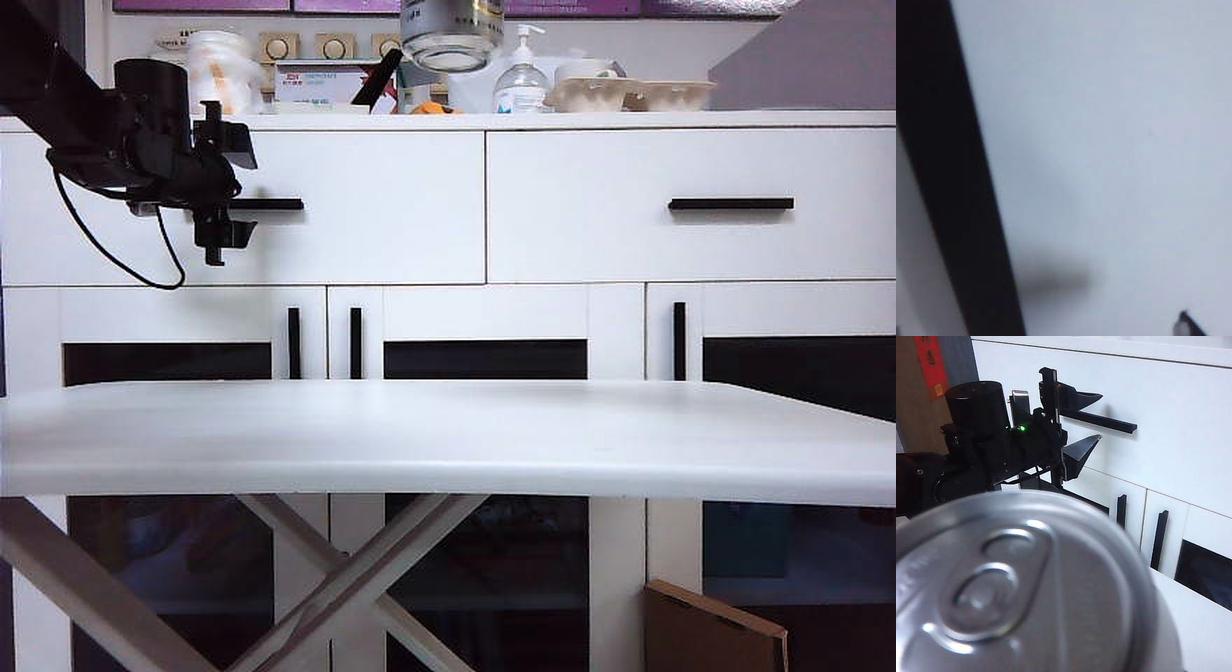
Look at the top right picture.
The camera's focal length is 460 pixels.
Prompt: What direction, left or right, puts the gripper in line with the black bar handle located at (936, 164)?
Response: Easy: left.

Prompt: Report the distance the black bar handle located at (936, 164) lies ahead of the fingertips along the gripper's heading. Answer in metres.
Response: Something like 0.02 metres.

